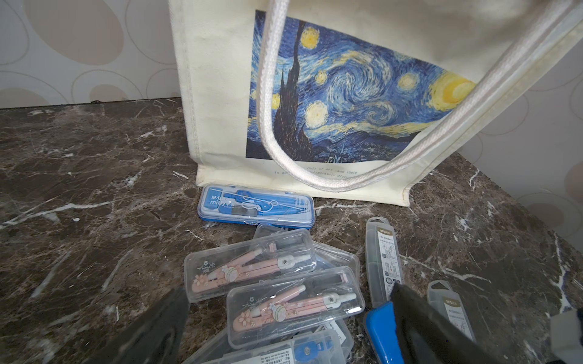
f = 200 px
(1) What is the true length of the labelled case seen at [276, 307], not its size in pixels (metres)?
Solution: Somewhere around 0.14 metres.
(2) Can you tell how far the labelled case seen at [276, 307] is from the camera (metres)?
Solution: Close to 0.19 metres.
